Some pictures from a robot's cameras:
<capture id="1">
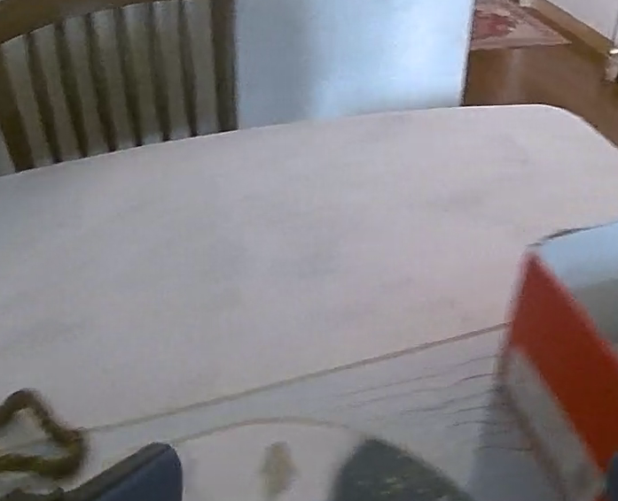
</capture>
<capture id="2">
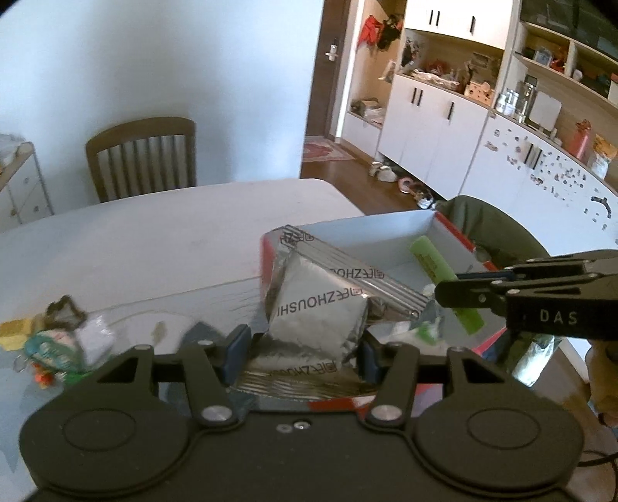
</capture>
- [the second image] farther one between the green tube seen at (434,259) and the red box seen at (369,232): the red box
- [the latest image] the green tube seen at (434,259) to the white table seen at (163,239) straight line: 42.5 centimetres
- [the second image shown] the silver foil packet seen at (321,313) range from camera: 13.5 centimetres
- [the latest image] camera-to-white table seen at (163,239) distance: 45.1 centimetres
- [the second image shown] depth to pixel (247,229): 49.4 centimetres
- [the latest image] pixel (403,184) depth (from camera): 232.1 centimetres
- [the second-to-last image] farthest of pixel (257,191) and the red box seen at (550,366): pixel (257,191)
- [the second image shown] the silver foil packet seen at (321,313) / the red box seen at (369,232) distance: 27.6 centimetres
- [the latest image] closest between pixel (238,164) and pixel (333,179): pixel (238,164)
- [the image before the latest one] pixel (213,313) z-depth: 44.7 centimetres
